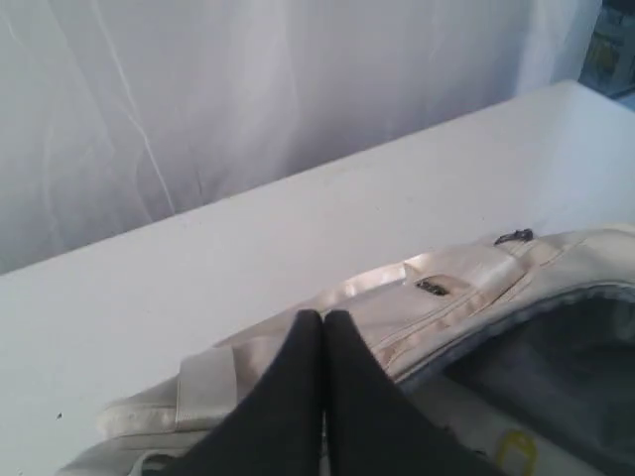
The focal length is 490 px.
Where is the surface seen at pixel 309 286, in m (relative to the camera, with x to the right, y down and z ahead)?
(-0.008, 0.082, 0.569)

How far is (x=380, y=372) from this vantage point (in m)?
0.087

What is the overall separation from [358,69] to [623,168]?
0.409m

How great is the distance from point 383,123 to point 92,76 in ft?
1.438

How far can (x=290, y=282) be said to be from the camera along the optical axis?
57.7 centimetres

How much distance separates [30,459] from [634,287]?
19.82 inches

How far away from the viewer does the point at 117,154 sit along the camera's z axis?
649 millimetres

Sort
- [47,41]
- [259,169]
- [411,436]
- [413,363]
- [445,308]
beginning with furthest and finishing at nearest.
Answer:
[259,169]
[47,41]
[445,308]
[413,363]
[411,436]

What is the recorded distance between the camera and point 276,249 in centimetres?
62.2

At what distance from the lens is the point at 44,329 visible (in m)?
0.546

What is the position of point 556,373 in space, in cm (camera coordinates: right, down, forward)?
(17.0, 11.2, 35.0)

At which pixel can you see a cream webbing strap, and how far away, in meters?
(209, 381), 0.380 meters

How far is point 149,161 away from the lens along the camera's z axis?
0.674 meters

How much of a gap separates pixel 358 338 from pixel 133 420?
0.296m

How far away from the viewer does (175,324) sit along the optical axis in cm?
53.9

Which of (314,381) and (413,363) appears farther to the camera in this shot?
(413,363)

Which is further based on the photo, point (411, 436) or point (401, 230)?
point (401, 230)

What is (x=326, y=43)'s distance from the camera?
0.677 meters
